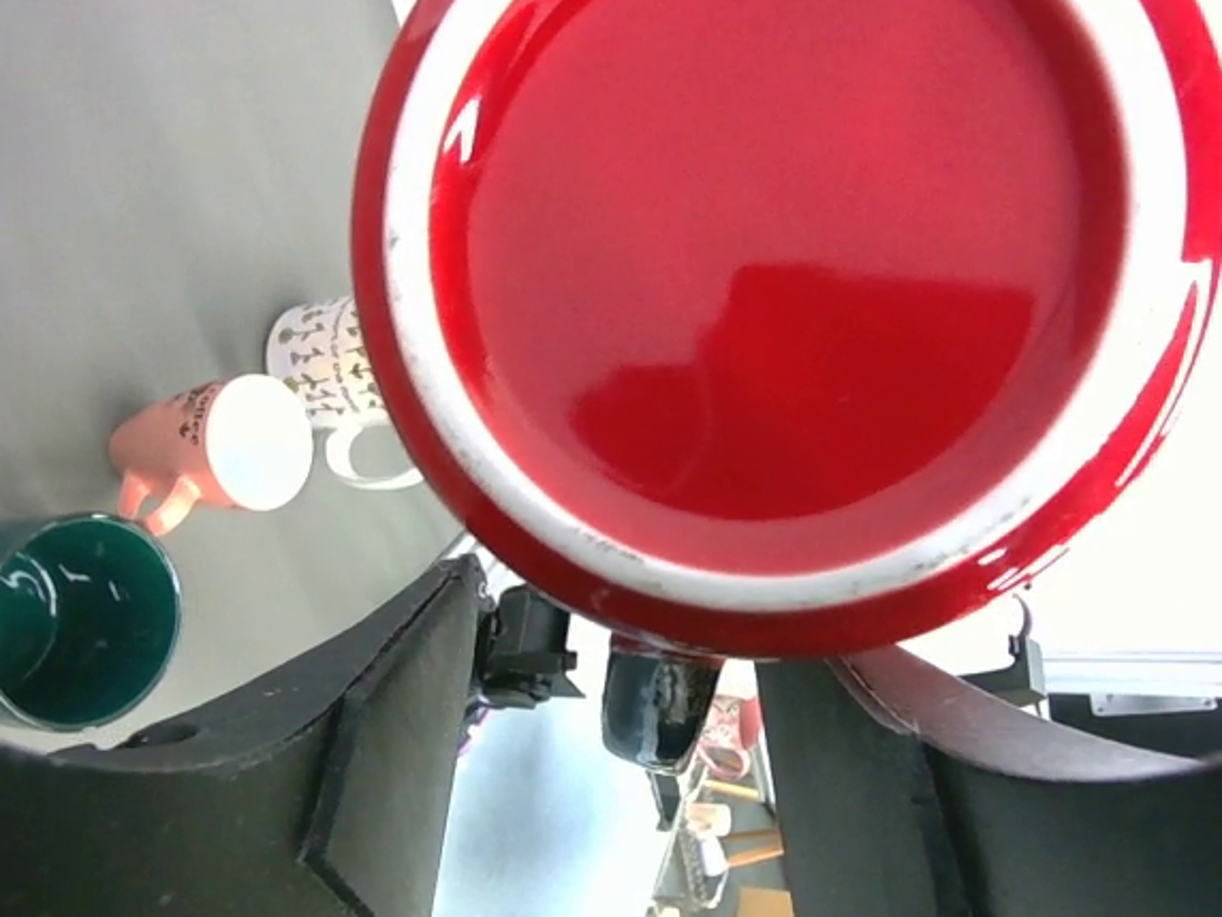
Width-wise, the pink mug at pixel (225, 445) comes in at 59 millimeters.
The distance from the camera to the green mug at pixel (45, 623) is 388 millimeters.
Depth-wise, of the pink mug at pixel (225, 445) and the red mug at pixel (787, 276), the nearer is the red mug.
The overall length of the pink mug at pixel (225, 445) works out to 96 millimeters.
